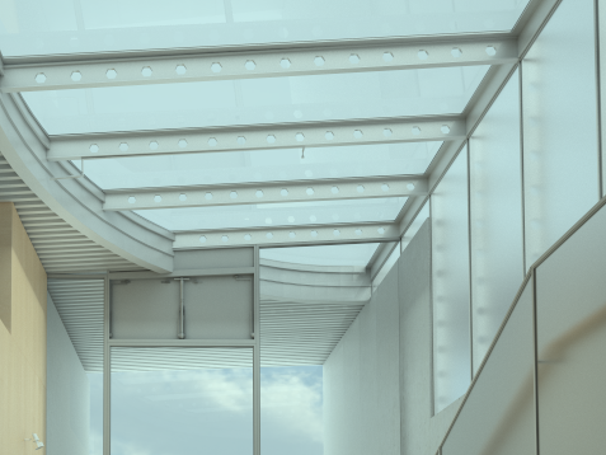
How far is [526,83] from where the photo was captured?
1013 cm

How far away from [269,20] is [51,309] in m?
6.18

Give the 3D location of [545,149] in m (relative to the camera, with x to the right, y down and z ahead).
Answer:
(1.95, -0.57, 9.46)

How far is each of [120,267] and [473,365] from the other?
5.37 metres

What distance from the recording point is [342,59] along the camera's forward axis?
1020cm

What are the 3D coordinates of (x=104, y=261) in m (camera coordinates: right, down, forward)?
(-2.55, 0.41, 14.21)

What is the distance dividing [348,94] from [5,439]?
4.75m

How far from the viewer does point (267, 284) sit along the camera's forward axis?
48.6 ft

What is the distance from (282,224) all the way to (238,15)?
18.5 ft

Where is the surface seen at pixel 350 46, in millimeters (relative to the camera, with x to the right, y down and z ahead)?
(383, -1485, 10222)

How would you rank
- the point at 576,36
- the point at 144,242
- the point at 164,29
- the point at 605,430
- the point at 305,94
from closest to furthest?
1. the point at 605,430
2. the point at 576,36
3. the point at 164,29
4. the point at 305,94
5. the point at 144,242

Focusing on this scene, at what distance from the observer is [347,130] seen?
11.9m

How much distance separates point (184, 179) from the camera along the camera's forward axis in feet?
42.7

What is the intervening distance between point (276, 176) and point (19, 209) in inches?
118

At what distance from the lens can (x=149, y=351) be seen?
14.3 m

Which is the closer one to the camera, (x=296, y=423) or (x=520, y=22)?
(x=520, y=22)

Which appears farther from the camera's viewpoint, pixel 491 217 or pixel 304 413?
pixel 304 413

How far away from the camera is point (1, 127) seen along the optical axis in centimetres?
975

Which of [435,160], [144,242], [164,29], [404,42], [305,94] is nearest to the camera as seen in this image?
[164,29]

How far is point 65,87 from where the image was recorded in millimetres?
9868

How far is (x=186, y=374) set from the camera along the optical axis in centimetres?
1430

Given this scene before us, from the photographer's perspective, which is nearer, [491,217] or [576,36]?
[576,36]

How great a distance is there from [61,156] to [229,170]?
2.17m
